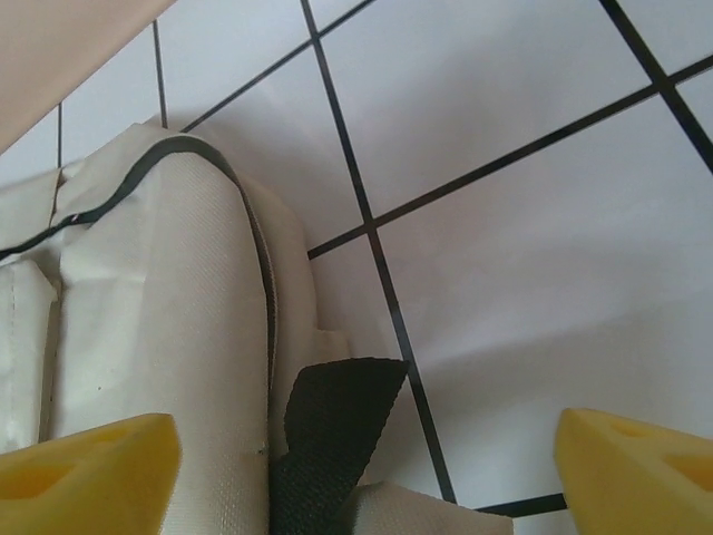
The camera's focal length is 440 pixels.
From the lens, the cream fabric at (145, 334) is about 160 millimeters away.
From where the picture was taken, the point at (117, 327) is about 195 millimeters away.
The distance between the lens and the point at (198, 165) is 170 millimeters.
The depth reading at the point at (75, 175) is 258 millimeters.
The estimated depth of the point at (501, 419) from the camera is 129 millimeters.
